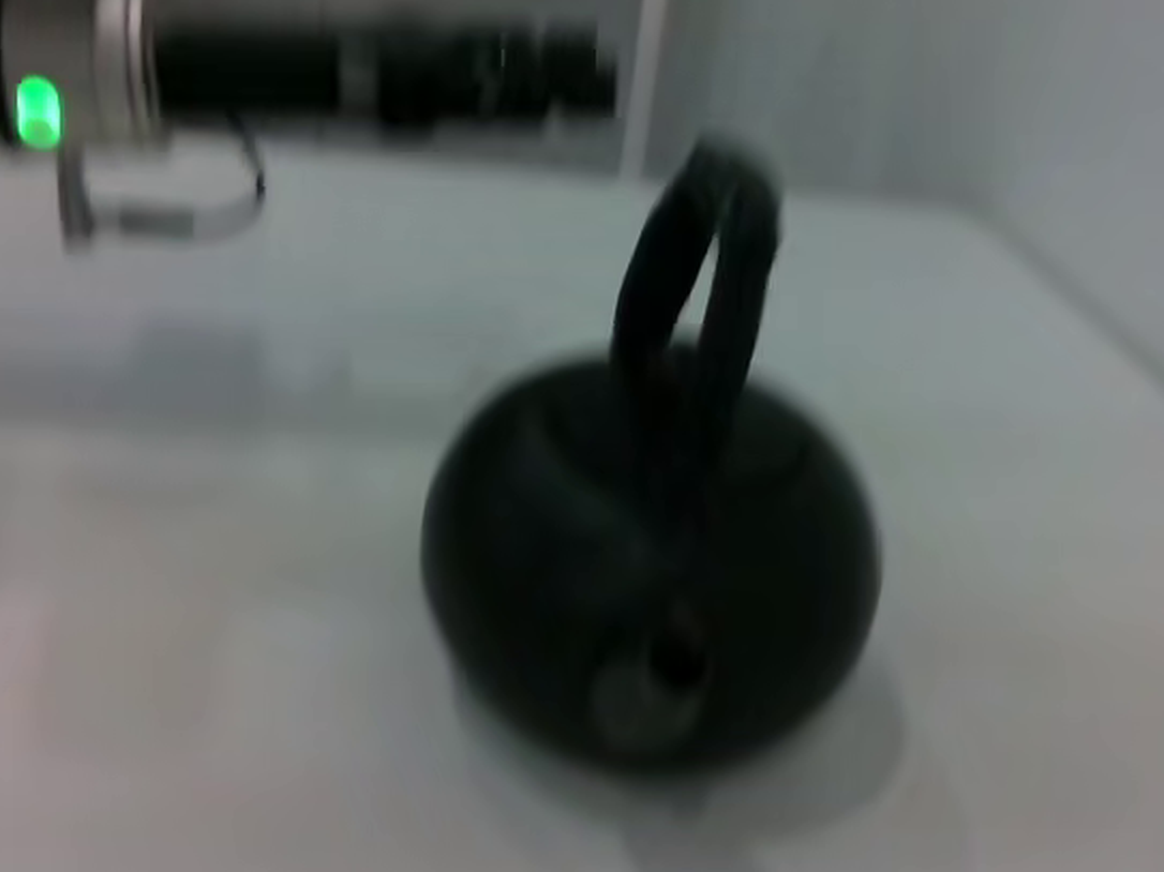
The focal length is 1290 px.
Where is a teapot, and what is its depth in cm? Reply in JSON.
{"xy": [652, 575], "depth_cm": 31.1}
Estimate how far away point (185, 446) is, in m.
0.455
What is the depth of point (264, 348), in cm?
52.4
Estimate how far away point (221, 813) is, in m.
0.322
